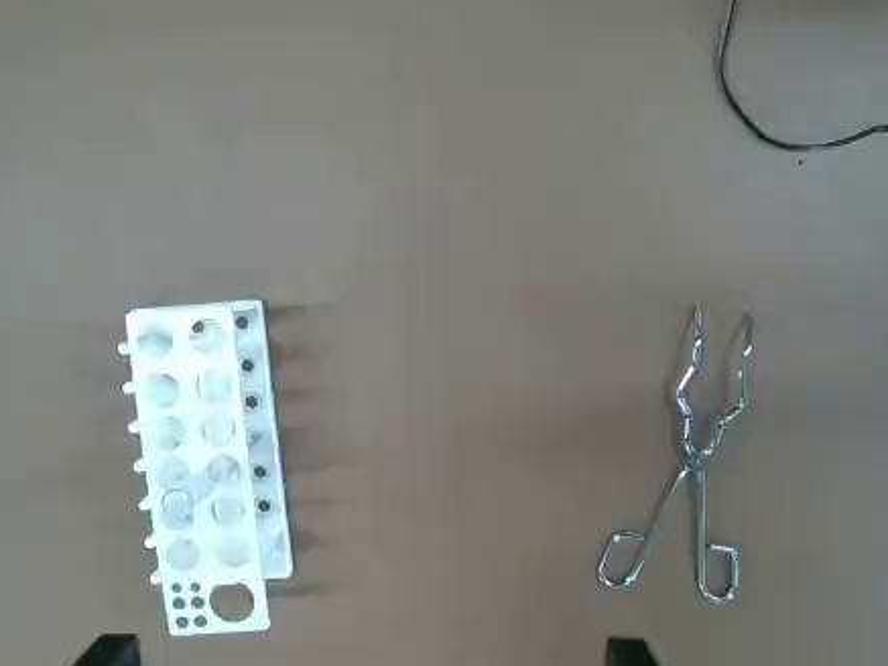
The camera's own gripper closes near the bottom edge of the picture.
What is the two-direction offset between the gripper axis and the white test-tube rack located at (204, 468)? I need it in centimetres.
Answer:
Move 14.0 cm left and 4.5 cm down.
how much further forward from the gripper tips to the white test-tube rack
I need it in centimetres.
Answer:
I'd say 35.9 cm.
